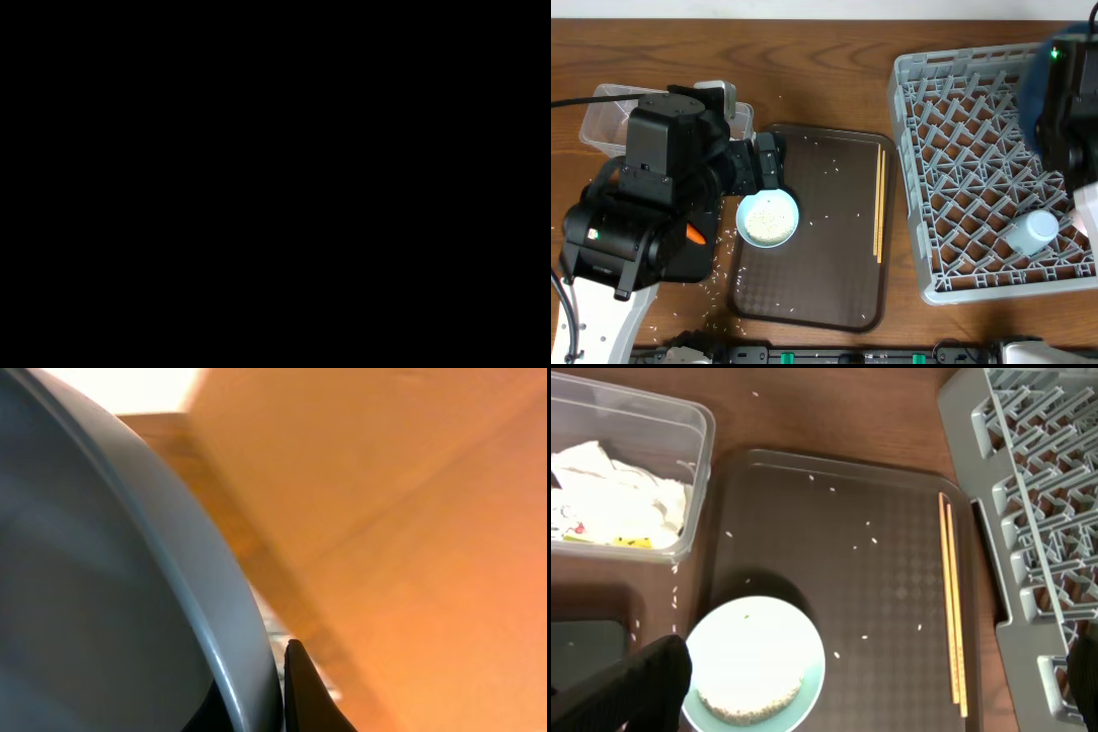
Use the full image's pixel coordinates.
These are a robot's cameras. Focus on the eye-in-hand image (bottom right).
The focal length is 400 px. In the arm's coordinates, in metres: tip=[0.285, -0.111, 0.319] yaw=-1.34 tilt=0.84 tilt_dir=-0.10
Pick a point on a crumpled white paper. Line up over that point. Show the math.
Crumpled white paper: pixel (614, 493)
Spot straight below the gripper: (762, 647)
Error right in the picture ≈ -0.141 m
Error up in the picture ≈ 0.125 m
Picture right, in the arm's axes = (cos(yaw), sin(yaw)) = (cos(-1.34), sin(-1.34)) = (0.229, -0.973)
Picture up, in the arm's axes = (-sin(yaw), cos(yaw)) = (0.973, 0.229)
Move = error right × picture right + error up × picture up = -0.141 × (0.229, -0.973) + 0.125 × (0.973, 0.229) = (0.089, 0.166) m
Goal = tip + move = (0.285, -0.111) + (0.089, 0.166) = (0.374, 0.055) m
Distance to move = √(0.089² + 0.166²) = 0.188 m
Lined up before the move (within 0.02 m)? 0.188 ≥ 0.02, so no
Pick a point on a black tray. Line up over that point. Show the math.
Black tray: pixel (559, 642)
Spot straight below the gripper: (762, 647)
Error right in the picture ≈ -0.166 m
Error up in the picture ≈ 0.001 m
Picture right, in the arm's axes = (cos(yaw), sin(yaw)) = (cos(-1.34), sin(-1.34)) = (0.229, -0.973)
Picture up, in the arm's axes = (-sin(yaw), cos(yaw)) = (0.973, 0.229)
Move = error right × picture right + error up × picture up = -0.166 × (0.229, -0.973) + 0.001 × (0.973, 0.229) = (-0.037, 0.162) m
Goal = tip + move = (0.285, -0.111) + (-0.037, 0.162) = (0.248, 0.051) m
Distance to move = √((-0.037)² + 0.162²) = 0.166 m
Lined up before the move (within 0.02 m)? 0.166 ≥ 0.02, so no
